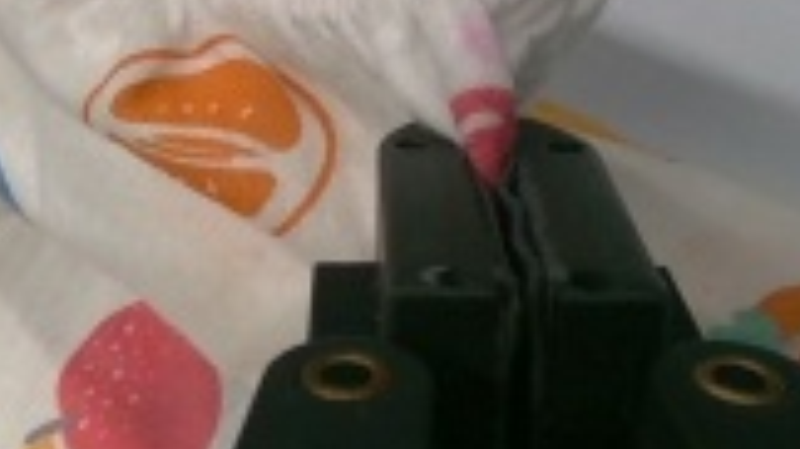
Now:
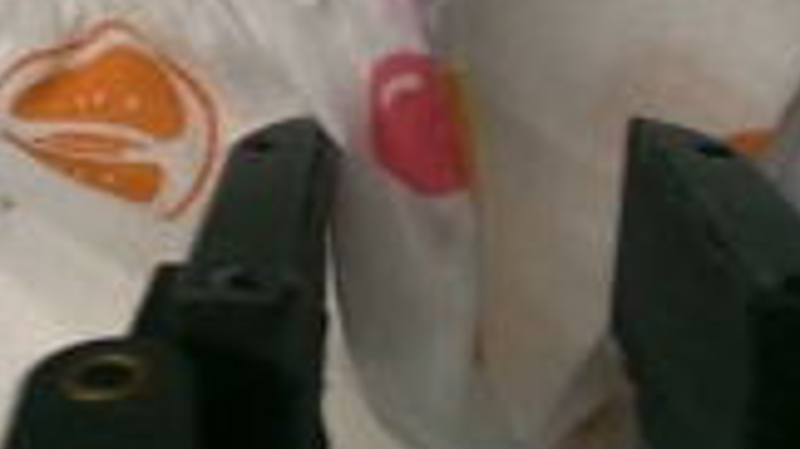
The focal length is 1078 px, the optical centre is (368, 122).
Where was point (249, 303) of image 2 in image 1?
on the gripper
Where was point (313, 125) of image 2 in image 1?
moved
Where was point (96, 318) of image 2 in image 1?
out of view
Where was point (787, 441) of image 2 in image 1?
on the gripper
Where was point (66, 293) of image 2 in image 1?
out of view
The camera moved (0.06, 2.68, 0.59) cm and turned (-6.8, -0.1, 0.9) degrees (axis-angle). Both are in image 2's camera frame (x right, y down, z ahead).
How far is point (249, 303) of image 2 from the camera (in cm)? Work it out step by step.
In image 1: it moves with the camera, so can't triangulate
Estimated depth ~ 6.9 cm
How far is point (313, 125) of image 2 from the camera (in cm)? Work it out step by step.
In image 1: it moved, so can't triangulate
Estimated depth ~ 9.6 cm
